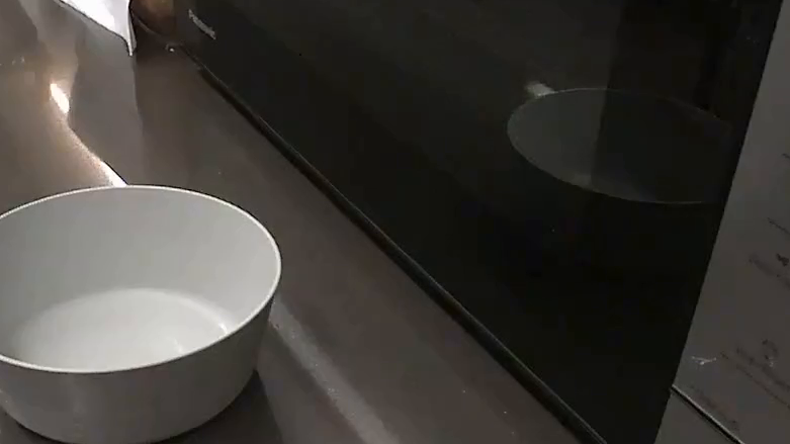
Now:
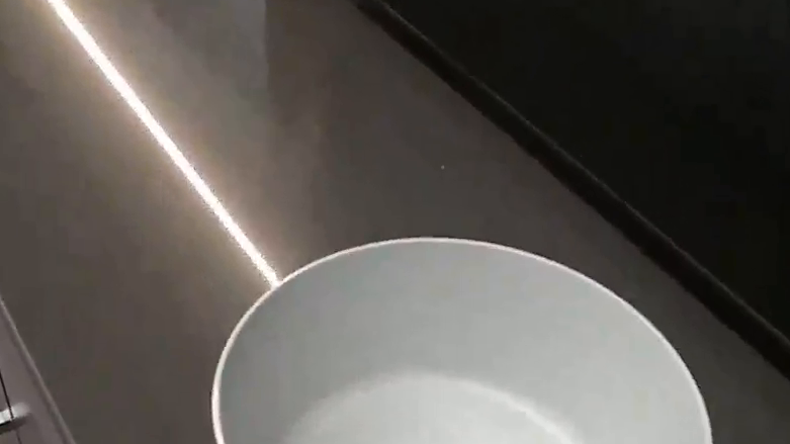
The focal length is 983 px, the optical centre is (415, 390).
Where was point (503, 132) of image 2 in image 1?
[277, 153]
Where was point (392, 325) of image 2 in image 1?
[114, 250]
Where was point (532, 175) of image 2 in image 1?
[289, 179]
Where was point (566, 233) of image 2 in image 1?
[299, 214]
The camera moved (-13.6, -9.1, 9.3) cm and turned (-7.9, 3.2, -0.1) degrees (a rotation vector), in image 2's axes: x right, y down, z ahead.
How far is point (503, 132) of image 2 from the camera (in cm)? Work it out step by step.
In image 1: (277, 153)
Lens distortion: small
Without the rotation = (277, 153) rotated by (7.9, -3.2, 0.1) degrees = (213, 0)
Parallax in x = 213 − 503 = -290 px
Pixels from centre = 213 − 415 = -202 px
Depth = (focal length × move right − pixels from centre × move ahead) / parallax = (983 × (-13.6) − (-202) × 9.3) / (-290) = (-13368.8 − (-1878.6)) / (-290) = -11490.2 / (-290) = 39.6 cm
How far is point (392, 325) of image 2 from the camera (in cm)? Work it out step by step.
In image 1: (114, 250)
Lens distortion: small
Without the rotation = (114, 250) rotated by (7.9, -3.2, 0.1) degrees = (43, 103)
Parallax in x = 43 − 392 = -349 px
Pixels from centre = 43 − 415 = -372 px
Depth = (focal length × move right − pixels from centre × move ahead) / parallax = (983 × (-13.6) − (-372) × 9.3) / (-349) = (-13368.8 − (-3459.6)) / (-349) = -9909.2 / (-349) = 28.4 cm
